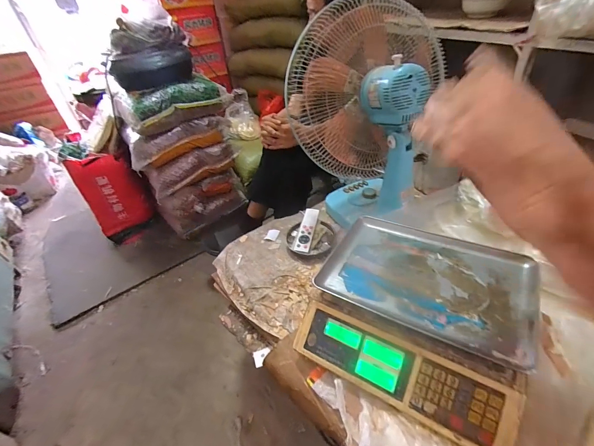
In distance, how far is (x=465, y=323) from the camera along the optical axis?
448mm

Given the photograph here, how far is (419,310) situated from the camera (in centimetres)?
47.7

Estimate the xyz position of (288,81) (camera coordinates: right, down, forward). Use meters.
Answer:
(-0.021, -0.341, 0.709)

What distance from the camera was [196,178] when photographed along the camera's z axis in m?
1.415

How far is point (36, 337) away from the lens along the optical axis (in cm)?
121.5

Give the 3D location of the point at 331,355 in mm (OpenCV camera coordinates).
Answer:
(59, 230, 507)

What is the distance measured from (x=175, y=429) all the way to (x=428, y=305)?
76.6cm

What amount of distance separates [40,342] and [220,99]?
4.128ft

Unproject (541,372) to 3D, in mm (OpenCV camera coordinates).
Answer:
(395, 242, 473)

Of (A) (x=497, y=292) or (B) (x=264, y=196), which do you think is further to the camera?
(B) (x=264, y=196)

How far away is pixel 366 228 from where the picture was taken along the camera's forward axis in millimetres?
645

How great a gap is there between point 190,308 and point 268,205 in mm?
524

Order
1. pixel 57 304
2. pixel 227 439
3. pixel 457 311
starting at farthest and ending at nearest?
pixel 57 304
pixel 227 439
pixel 457 311

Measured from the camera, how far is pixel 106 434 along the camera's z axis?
82.0 centimetres

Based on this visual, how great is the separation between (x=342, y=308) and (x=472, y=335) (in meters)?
0.200

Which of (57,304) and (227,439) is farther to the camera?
(57,304)

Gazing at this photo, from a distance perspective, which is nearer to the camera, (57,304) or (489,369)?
(489,369)

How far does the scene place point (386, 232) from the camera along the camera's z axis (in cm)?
63.8

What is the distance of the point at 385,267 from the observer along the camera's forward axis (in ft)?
1.848

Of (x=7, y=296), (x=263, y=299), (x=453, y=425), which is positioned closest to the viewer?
(x=453, y=425)

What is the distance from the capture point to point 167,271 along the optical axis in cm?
142.3

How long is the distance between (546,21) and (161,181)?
4.550ft

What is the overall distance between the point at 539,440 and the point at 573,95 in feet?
3.928
